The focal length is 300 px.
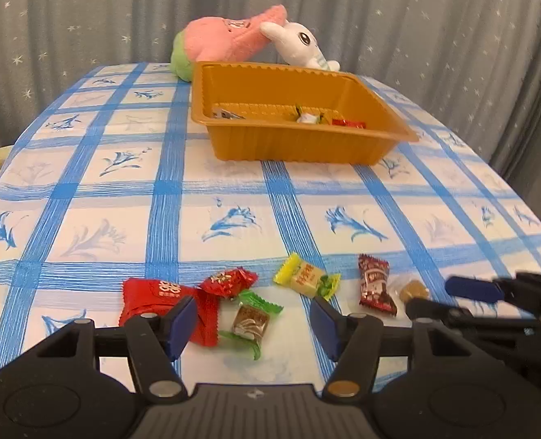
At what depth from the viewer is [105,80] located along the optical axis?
525 mm

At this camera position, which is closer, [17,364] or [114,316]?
[17,364]

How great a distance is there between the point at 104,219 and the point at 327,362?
218mm

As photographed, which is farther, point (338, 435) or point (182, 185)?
point (182, 185)

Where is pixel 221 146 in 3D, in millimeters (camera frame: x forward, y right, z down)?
(319, -52, -79)

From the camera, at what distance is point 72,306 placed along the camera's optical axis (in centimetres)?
17.6

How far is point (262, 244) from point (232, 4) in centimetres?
72.1

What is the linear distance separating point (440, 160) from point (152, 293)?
472mm

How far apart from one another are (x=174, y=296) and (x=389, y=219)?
230mm

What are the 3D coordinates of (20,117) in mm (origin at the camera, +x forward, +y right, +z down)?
(643, -742, -316)

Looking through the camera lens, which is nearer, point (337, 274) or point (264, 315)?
point (264, 315)

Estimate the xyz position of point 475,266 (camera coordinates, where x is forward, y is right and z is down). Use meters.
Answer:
(0.271, 0.221, 0.048)

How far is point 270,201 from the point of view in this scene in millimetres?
296

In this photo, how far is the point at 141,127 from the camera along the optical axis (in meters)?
0.37

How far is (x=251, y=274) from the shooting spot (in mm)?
212

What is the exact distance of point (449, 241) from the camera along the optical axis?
0.30m

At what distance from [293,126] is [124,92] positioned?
0.36m

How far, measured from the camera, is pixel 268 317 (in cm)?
18.6

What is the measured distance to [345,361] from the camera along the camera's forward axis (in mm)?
71

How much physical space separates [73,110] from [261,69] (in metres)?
0.31

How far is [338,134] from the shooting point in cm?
32.1

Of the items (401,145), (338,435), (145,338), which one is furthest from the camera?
(401,145)

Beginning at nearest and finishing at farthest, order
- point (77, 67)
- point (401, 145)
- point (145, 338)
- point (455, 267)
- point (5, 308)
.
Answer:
point (145, 338) → point (5, 308) → point (455, 267) → point (401, 145) → point (77, 67)
